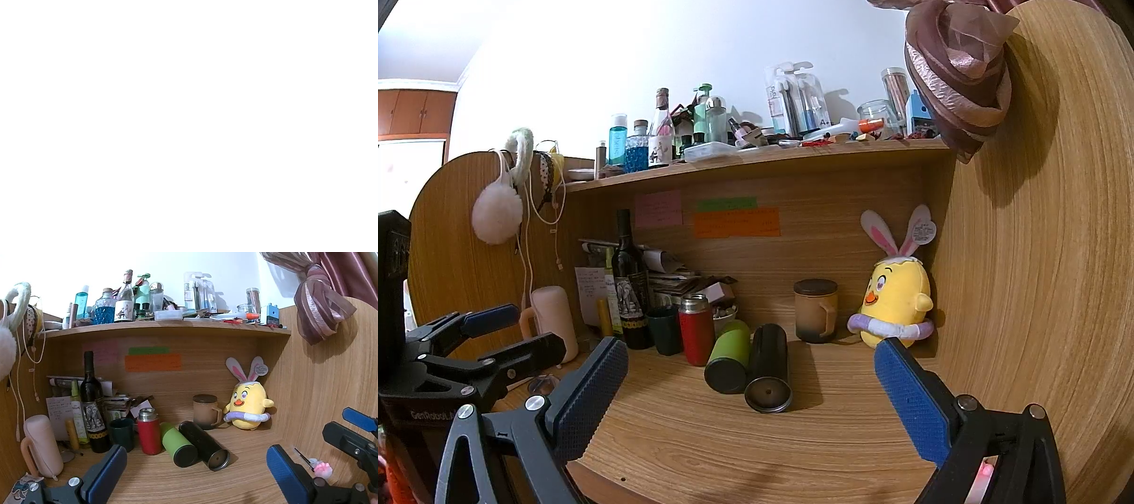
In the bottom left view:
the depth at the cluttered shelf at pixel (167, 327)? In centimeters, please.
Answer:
around 38.4 centimeters
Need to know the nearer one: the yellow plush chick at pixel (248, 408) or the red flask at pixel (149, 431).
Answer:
the red flask
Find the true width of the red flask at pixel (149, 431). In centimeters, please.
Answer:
around 6.1 centimeters
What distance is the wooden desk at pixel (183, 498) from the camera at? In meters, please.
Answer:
around 0.299 meters
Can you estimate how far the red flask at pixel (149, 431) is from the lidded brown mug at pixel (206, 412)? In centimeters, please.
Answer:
around 23.0 centimeters
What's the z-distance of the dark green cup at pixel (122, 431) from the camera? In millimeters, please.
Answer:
around 419 millimeters
